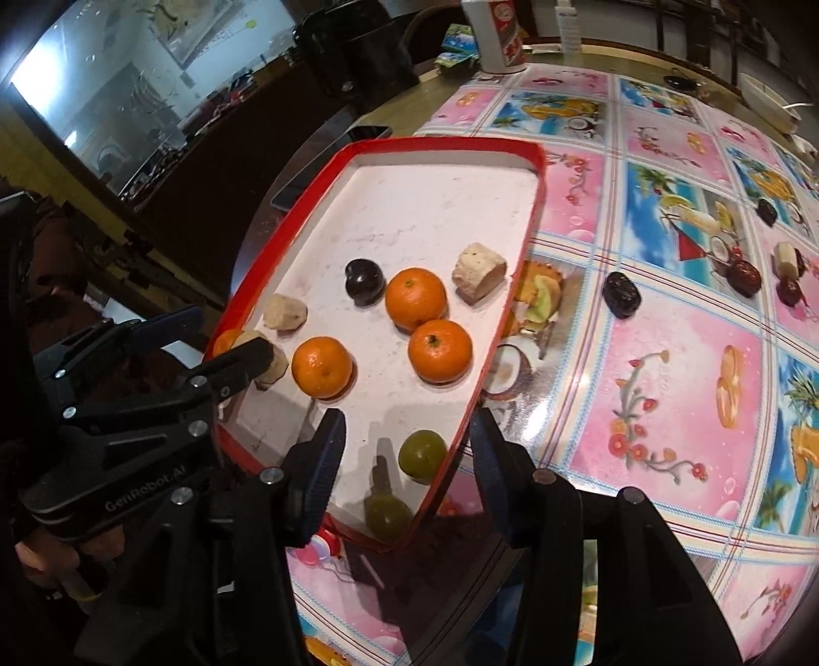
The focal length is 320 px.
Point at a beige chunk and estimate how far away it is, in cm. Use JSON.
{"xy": [479, 271], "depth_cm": 16.7}
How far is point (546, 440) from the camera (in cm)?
14.6
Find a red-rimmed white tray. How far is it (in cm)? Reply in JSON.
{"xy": [399, 204], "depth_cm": 25.2}
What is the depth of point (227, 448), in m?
0.171
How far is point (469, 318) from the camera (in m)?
0.188
